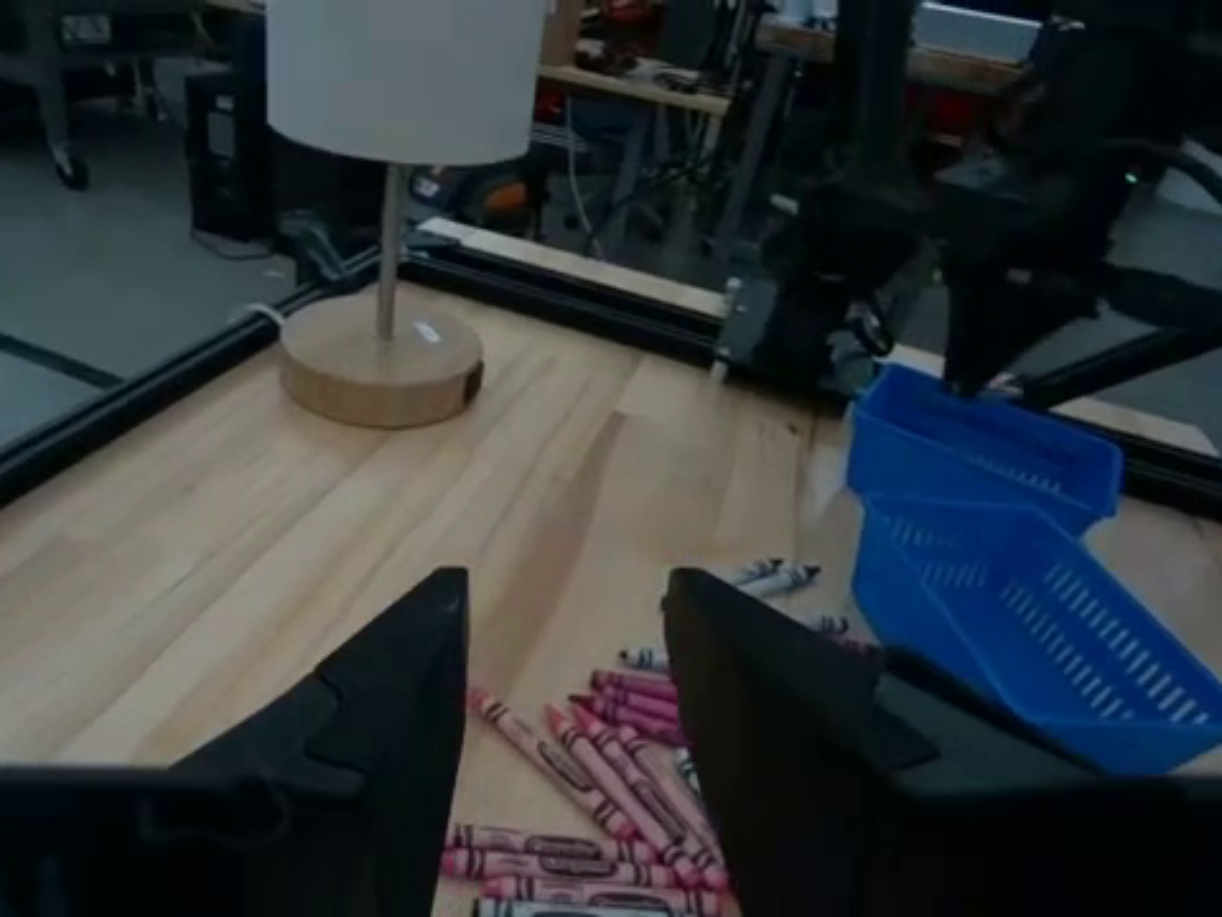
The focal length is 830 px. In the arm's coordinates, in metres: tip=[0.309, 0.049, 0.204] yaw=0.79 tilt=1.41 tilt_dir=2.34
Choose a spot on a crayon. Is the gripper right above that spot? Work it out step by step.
Crayon: at (540, 752)
Spot straight below the gripper: below the picture
Error right in the picture ≈ 0.039 m
Error up in the picture ≈ 0.153 m
Picture right, in the arm's axes = (cos(yaw), sin(yaw)) = (cos(0.79), sin(0.79)) = (0.704, 0.710)
Picture up, in the arm's axes = (-sin(yaw), cos(yaw)) = (-0.710, 0.704)
Move = error right * picture right + error up * picture up = 0.039 * (0.704, 0.710) + 0.153 * (-0.710, 0.704) = (-0.081, 0.135) m
Target = tip + move = (0.309, 0.049) + (-0.081, 0.135) = (0.228, 0.184) m
Distance to move = sqrt((-0.081)^2 + 0.135^2) = 0.157 m
Lined up (within 0.02 m)? 0.157 >= 0.02, so no
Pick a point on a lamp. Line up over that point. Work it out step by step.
Lamp: at (400, 75)
Spot straight below the gripper: below the picture
Error right in the picture ≈ -0.068 m
Error up in the picture ≈ 0.380 m
Picture right, in the arm's axes = (cos(yaw), sin(yaw)) = (cos(0.79), sin(0.79)) = (0.704, 0.710)
Picture up, in the arm's axes = (-sin(yaw), cos(yaw)) = (-0.710, 0.704)
Move = error right * picture right + error up * picture up = -0.068 * (0.704, 0.710) + 0.380 * (-0.710, 0.704) = (-0.318, 0.219) m
Target = tip + move = (0.309, 0.049) + (-0.318, 0.219) = (-0.009, 0.268) m
Distance to move = sqrt((-0.318)^2 + 0.219^2) = 0.386 m
Lined up before the move (within 0.02 m)? 0.386 >= 0.02, so no
